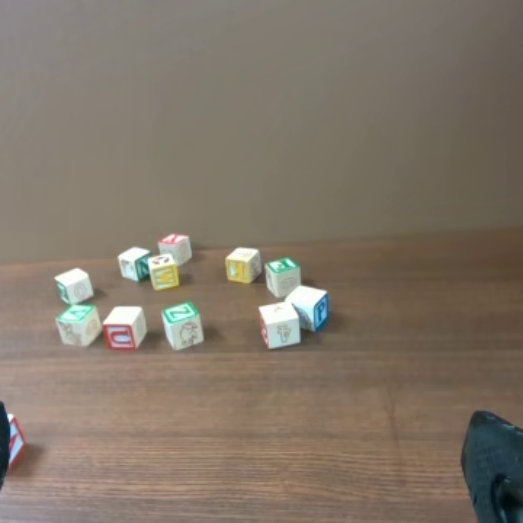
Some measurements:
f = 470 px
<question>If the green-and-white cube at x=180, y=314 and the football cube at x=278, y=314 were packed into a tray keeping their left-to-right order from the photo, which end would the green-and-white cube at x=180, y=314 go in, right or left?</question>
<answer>left</answer>
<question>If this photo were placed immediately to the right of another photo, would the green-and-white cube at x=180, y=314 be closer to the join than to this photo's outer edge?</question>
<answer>yes</answer>
